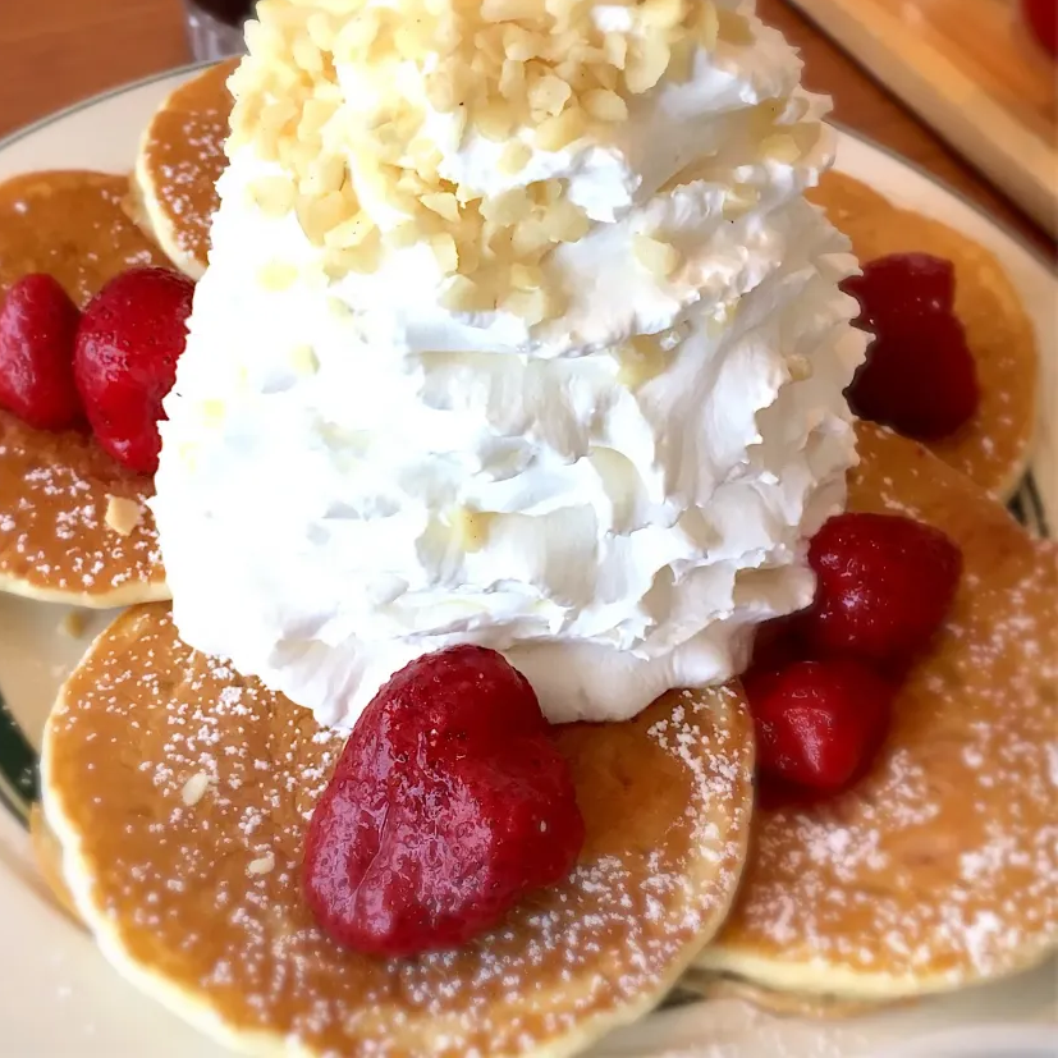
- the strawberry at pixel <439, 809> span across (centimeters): 4
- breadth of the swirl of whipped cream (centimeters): 11
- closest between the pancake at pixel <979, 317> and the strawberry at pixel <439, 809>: strawberry
